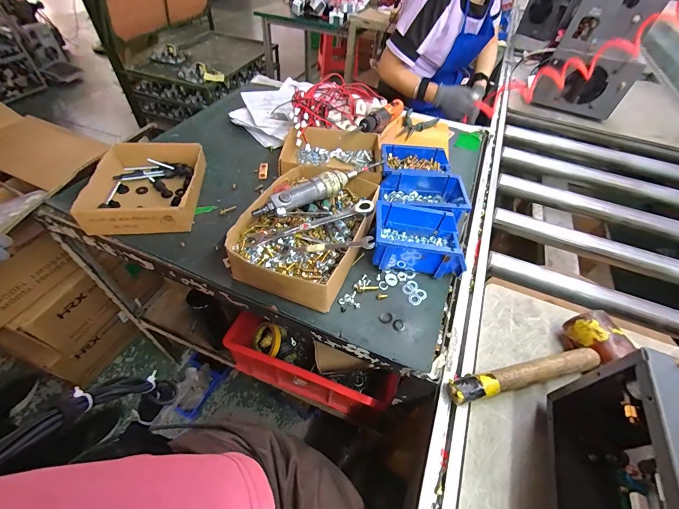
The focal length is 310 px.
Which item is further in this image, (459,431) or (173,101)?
(173,101)

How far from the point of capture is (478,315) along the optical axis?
505 millimetres

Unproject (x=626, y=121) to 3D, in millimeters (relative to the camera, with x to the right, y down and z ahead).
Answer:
(905, -420, 967)

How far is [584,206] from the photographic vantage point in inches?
29.31

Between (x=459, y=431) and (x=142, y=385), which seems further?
(x=459, y=431)

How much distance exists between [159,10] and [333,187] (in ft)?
6.310

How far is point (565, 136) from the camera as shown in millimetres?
1056

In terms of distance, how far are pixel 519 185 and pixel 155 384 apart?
864 mm

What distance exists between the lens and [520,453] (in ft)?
1.252

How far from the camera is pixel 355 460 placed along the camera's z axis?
94.4 cm

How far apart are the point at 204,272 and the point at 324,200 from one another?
23.9cm

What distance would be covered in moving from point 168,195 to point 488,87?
3.561 feet

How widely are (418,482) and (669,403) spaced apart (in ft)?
0.841

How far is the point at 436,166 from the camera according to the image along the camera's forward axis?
666 millimetres

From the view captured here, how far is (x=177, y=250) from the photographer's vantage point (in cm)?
53.7

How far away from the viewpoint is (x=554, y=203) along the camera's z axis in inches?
30.56

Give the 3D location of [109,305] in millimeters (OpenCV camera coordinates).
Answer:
(-719, 159, 961)

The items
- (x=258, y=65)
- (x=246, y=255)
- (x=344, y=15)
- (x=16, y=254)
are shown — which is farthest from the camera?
(x=258, y=65)

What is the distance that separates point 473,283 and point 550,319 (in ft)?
0.429

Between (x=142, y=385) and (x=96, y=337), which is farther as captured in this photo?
(x=96, y=337)

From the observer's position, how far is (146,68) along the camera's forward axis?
1785mm

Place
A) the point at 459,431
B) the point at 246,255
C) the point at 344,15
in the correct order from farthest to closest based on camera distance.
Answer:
the point at 344,15 → the point at 246,255 → the point at 459,431

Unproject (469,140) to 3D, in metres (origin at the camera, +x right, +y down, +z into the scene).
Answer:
(0.344, -0.303, 0.814)
